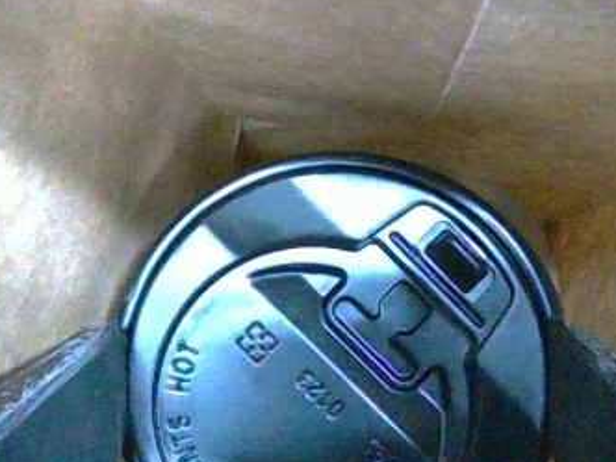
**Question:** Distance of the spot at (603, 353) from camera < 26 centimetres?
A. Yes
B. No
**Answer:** A.

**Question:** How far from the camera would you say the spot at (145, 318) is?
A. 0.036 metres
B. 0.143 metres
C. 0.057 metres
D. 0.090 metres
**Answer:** B.

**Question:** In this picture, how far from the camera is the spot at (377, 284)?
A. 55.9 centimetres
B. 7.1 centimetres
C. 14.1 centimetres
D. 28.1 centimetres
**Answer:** C.

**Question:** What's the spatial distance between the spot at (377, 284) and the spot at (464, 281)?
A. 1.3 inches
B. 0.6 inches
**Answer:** B.

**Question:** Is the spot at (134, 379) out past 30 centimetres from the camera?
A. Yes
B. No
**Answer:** B.

